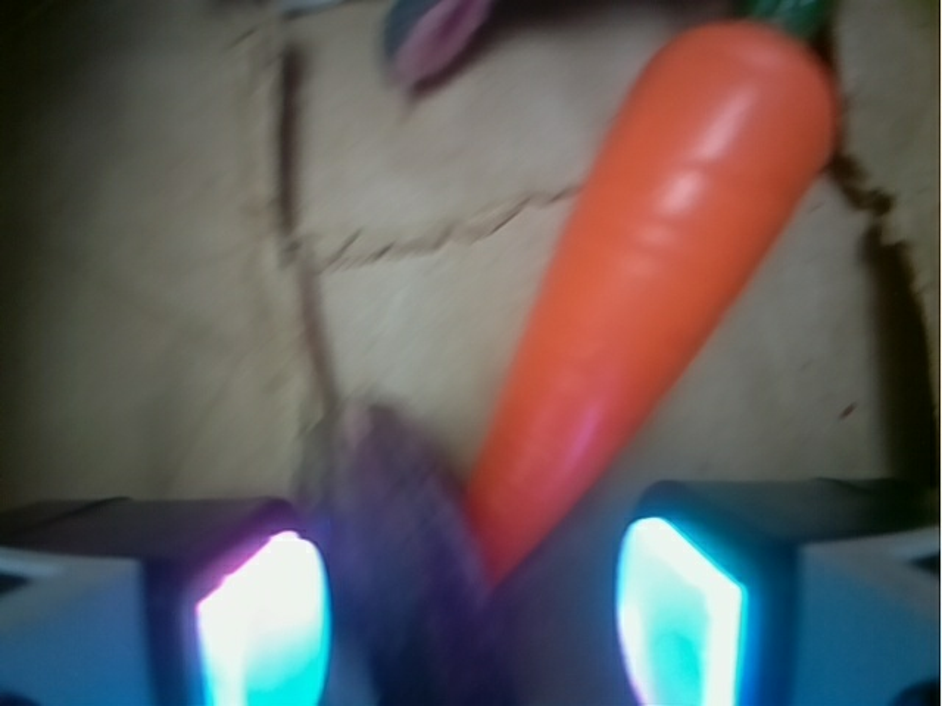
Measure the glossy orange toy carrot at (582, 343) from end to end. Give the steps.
Actual size ≈ 8.0 cm
Edge pixels: (469, 513), (789, 37)
Size in the image = √((789 - 469)² + (513 - 37)²) = 574 px
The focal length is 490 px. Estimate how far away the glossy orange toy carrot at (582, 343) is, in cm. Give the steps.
Distance = focal length × actual size / size in the image = 490 × 8.0 / 574 = 6.8 cm
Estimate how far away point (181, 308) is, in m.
0.083
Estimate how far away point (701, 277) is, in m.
0.064
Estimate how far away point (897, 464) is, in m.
0.084
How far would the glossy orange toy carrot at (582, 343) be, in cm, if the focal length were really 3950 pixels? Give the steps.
Distance = focal length × actual size / size in the image = 3950 × 8.0 / 574 = 55.1 cm
